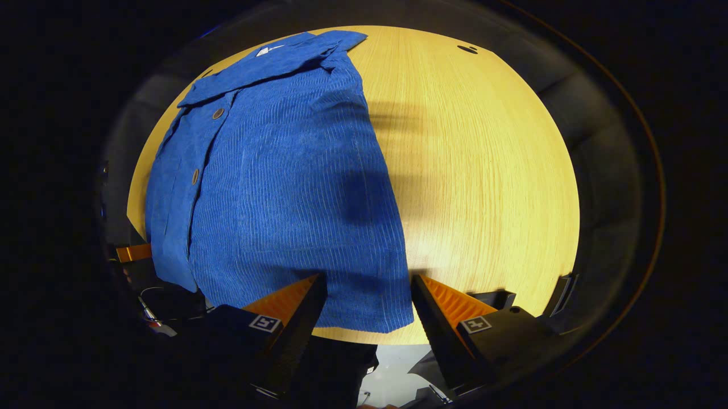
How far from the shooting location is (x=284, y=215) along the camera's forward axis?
129mm

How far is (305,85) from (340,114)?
2.97 inches

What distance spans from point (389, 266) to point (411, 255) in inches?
0.77

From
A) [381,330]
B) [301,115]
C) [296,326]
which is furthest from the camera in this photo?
[301,115]

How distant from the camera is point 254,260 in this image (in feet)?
0.406

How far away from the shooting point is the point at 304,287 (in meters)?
0.109

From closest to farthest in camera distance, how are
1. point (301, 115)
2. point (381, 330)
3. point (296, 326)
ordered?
point (296, 326), point (381, 330), point (301, 115)

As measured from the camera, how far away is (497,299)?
112mm

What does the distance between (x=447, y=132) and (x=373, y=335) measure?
0.224m

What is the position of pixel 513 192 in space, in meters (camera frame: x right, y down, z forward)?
(0.143, -0.018, 0.133)

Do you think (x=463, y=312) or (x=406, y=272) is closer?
(x=463, y=312)

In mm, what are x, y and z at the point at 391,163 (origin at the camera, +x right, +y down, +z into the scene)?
(21, -42, 143)

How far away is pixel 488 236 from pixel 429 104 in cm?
16.0

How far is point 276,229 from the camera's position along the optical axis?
127 mm

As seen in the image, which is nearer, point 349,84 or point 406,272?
point 406,272

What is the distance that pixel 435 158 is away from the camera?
0.142 m

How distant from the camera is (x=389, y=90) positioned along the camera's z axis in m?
0.162

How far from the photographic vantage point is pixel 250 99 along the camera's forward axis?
151mm

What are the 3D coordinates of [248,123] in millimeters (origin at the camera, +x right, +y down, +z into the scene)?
(-121, -101, 141)

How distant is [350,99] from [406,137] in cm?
6.8

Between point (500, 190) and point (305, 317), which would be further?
point (500, 190)

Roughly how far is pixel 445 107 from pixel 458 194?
113mm

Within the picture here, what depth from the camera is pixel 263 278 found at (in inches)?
4.82
